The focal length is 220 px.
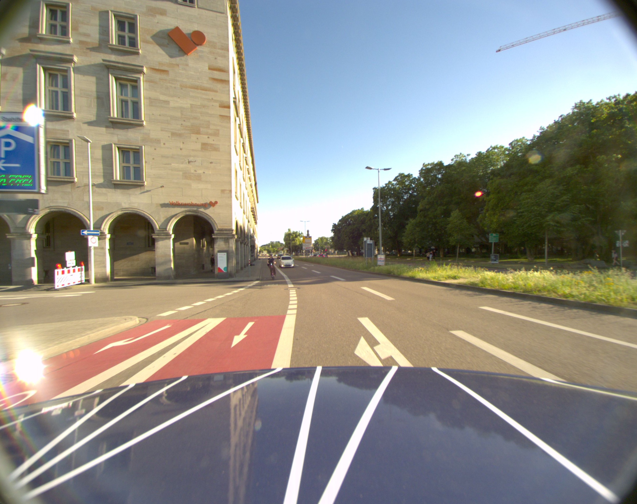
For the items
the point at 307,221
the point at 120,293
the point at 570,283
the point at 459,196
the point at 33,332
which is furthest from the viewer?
the point at 307,221

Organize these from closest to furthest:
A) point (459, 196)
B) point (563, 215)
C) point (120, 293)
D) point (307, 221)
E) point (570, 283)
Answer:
point (570, 283)
point (120, 293)
point (563, 215)
point (459, 196)
point (307, 221)

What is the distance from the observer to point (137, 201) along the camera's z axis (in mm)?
14256

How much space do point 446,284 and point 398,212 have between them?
5131 cm

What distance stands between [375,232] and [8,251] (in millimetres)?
52876

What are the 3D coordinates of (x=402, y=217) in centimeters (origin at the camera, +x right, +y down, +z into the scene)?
(1902, -854, 5116)

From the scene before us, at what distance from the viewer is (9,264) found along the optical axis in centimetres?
1548

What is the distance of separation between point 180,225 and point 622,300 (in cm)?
2289

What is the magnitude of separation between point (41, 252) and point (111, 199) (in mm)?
5116

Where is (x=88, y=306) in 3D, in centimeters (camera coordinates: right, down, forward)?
(-866, 192, 836)

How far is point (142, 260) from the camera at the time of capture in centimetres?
1735

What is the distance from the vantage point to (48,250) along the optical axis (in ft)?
52.3

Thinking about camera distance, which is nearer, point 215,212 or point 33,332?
point 33,332

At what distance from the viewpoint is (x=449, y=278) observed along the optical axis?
38.1 ft

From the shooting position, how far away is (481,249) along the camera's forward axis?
75302 mm

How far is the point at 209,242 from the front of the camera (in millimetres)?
23193

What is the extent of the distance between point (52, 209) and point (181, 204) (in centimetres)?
688

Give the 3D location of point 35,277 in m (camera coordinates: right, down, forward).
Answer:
(-16.75, 1.33, 13.17)

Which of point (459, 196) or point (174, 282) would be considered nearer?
point (174, 282)

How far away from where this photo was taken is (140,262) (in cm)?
1732

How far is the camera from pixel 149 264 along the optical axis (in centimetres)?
1746

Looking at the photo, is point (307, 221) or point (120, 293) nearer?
point (120, 293)

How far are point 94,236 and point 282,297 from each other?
508 inches
